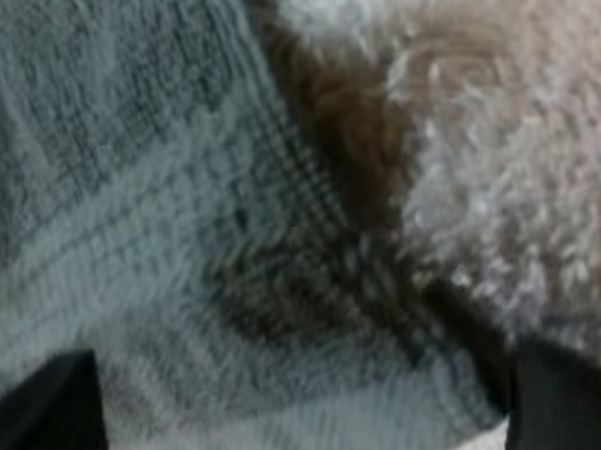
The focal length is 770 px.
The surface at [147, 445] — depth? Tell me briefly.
From where the picture was taken, the surface at [147, 445] is about 17.6cm away.
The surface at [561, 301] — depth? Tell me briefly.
From where the picture was taken, the surface at [561, 301] is about 10.8cm away.
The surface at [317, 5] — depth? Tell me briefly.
From where the picture was taken, the surface at [317, 5] is about 11.2cm away.
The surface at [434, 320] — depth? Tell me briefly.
From where the picture was taken, the surface at [434, 320] is about 11.7cm away.
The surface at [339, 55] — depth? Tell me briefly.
From where the picture was taken, the surface at [339, 55] is about 11.3cm away.
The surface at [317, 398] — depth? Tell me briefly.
From where the picture was taken, the surface at [317, 398] is about 13.9cm away.
